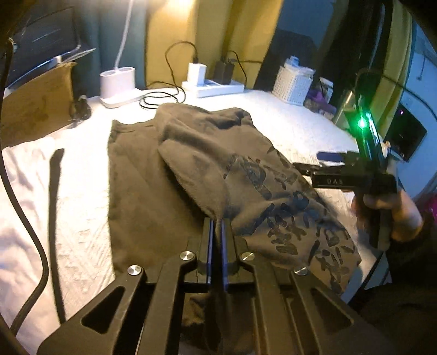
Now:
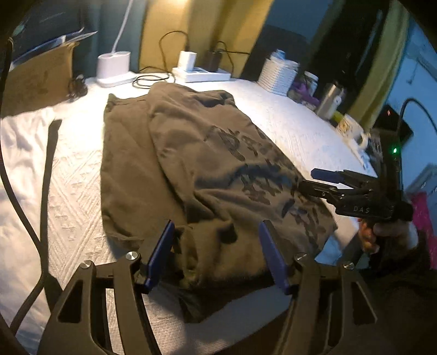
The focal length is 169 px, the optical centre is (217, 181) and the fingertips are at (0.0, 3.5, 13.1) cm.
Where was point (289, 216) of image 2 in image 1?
[314, 261]
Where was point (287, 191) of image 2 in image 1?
[313, 228]
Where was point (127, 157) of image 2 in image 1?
[136, 200]
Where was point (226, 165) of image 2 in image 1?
[250, 206]
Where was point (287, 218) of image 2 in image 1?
[313, 264]
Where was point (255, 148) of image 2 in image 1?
[281, 179]
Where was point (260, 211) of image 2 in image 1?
[287, 264]
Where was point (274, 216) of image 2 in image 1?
[300, 266]
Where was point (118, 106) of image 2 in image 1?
[124, 134]
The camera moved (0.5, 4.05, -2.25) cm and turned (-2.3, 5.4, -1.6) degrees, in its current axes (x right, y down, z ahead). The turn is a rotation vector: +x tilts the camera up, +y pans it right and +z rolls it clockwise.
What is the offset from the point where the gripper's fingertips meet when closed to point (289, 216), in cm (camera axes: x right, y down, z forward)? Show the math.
Match in image 1: (314, 261)
Lens distortion: too large to triangulate
Depth by eye ≈ 17.4 cm
Right of the camera ≈ 8.0 cm
Down from the camera ≈ 3.9 cm
Offset = (right, down, depth) − fingertips = (8.0, 3.9, 17.4) − (0.0, 3.5, 13.1) = (8.0, 0.4, 4.3) cm
If I closed now, would that point be between the fingertips? no
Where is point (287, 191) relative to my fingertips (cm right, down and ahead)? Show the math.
Match in image 1: (313, 228)
Lens distortion: too large to triangulate
Depth by eye ≈ 19.9 cm
Right of the camera ≈ 8.8 cm
Down from the camera ≈ 1.2 cm
Offset = (right, down, depth) − fingertips = (8.8, 1.2, 19.9) − (0.0, 3.5, 13.1) = (8.8, -2.3, 6.8) cm
If I closed now, would that point be between the fingertips? no
